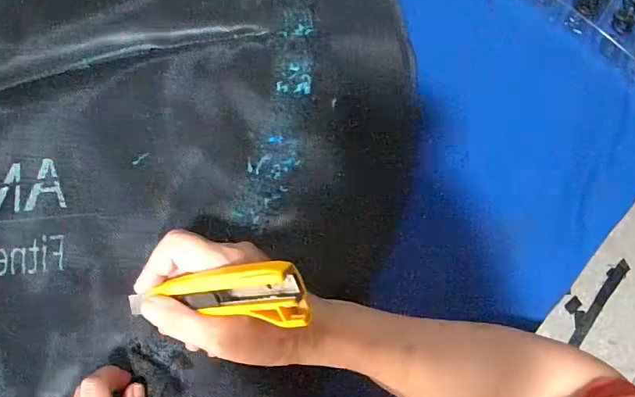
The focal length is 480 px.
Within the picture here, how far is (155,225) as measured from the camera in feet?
1.28

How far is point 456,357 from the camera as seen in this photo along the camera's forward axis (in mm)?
313

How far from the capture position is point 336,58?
0.45 meters

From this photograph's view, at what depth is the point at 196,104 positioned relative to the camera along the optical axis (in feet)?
1.38

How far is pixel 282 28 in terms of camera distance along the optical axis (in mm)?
457

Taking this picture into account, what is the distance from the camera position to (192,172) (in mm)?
403

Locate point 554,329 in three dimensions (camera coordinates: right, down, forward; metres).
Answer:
(0.606, 0.333, 1.087)

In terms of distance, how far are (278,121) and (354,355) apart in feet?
0.70

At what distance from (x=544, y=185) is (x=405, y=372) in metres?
0.24

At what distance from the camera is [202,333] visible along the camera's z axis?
297 mm

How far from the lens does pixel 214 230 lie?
39.7 cm

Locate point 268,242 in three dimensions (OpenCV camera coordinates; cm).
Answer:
(-4.1, 3.6, 39.9)

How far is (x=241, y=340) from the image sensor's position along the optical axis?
299 millimetres

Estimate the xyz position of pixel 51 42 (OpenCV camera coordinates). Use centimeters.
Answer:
(-29.9, -17.6, 44.9)
